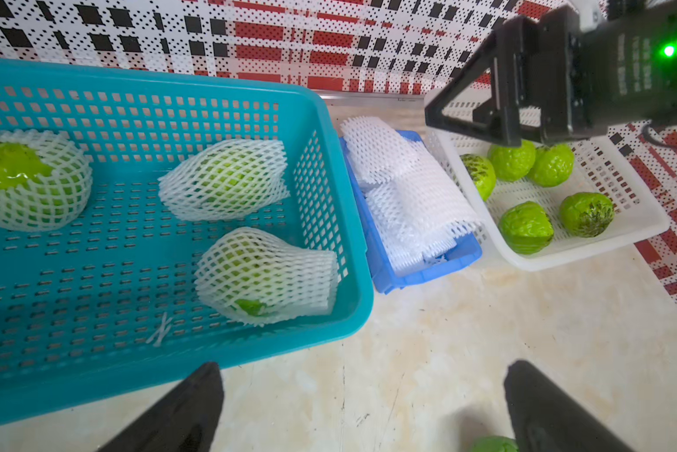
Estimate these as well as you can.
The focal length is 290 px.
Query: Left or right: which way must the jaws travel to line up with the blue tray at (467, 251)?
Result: Right for the blue tray at (467, 251).
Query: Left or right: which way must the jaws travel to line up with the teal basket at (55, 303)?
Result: Left for the teal basket at (55, 303).
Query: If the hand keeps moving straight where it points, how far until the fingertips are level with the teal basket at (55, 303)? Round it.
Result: Around 5 in to go.
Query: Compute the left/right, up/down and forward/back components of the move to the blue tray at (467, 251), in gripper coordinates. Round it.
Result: The gripper should go 5 in right, 5 in down and 10 in forward.
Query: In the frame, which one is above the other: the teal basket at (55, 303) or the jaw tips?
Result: In the frame, the teal basket at (55, 303) is above the jaw tips.
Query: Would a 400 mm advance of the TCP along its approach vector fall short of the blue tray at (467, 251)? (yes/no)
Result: No.
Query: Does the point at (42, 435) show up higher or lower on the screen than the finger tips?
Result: The point at (42, 435) is lower in the picture.
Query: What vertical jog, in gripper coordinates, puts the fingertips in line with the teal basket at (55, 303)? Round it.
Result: It's 4 in down.
